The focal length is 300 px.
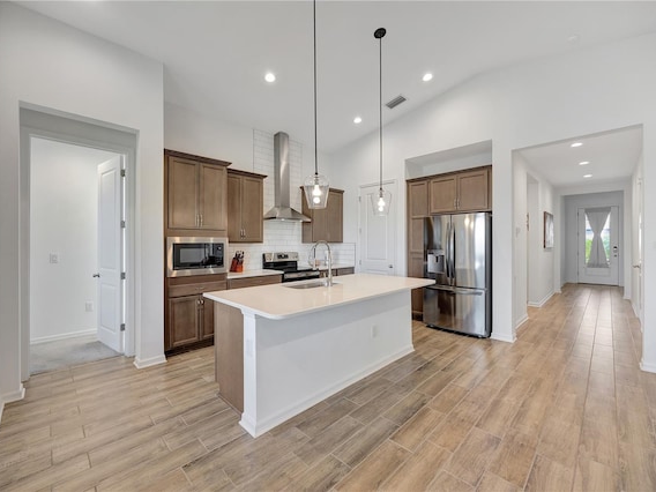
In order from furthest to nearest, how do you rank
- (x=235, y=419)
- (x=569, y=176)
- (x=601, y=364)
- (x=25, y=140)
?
(x=569, y=176) → (x=601, y=364) → (x=25, y=140) → (x=235, y=419)

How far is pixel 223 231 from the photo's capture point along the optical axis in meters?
3.88

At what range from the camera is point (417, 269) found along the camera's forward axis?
501 cm

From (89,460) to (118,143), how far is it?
296 centimetres

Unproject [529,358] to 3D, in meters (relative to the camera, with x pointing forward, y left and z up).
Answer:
(3.40, -2.28, -1.27)

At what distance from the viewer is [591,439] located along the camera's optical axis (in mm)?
2011

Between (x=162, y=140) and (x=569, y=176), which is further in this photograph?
(x=569, y=176)

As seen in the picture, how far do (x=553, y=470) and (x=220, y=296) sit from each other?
8.00ft

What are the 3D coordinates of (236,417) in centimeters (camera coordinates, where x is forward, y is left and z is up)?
(225, 70, -130)

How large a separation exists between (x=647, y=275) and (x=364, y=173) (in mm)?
4046

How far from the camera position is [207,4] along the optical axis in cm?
260

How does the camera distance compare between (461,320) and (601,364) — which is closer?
(601,364)

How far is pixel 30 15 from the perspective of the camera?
2.47 metres

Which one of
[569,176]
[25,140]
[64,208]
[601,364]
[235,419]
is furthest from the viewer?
[569,176]

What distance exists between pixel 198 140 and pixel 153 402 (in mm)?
3379

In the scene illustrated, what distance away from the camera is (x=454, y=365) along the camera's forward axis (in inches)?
126

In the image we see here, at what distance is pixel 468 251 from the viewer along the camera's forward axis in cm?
422

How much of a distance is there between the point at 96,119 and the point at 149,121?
1.54 ft

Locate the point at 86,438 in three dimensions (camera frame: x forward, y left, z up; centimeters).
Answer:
(200, 164, -130)

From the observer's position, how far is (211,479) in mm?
1649

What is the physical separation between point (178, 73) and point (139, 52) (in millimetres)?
440

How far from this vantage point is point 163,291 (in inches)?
130

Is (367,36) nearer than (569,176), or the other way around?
(367,36)
